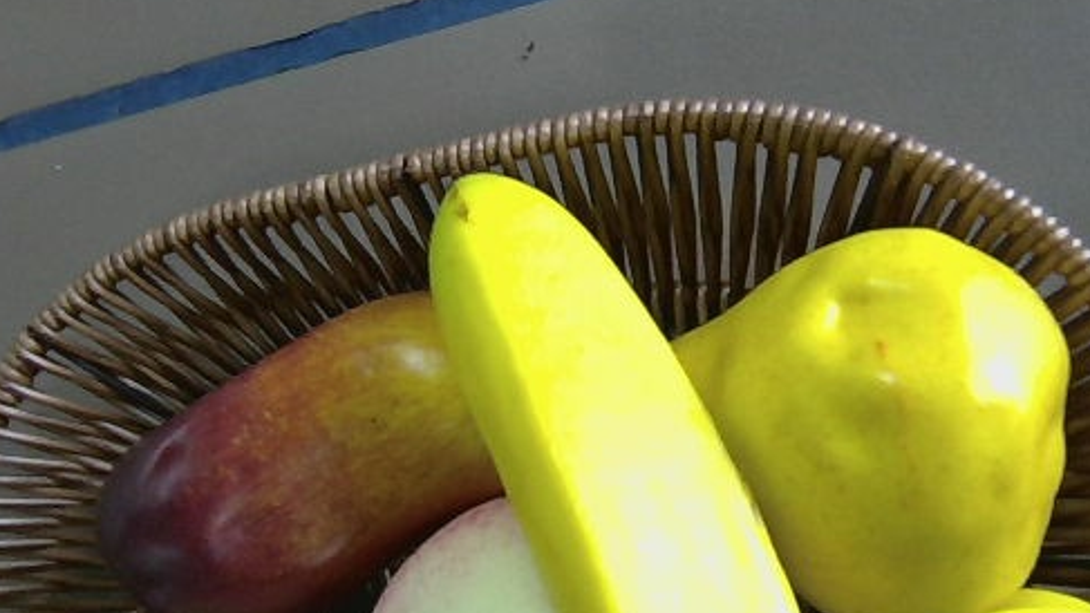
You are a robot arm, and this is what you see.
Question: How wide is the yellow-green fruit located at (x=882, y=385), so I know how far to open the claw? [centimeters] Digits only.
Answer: 6.1

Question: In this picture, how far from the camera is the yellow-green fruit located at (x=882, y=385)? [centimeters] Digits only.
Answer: 17.1

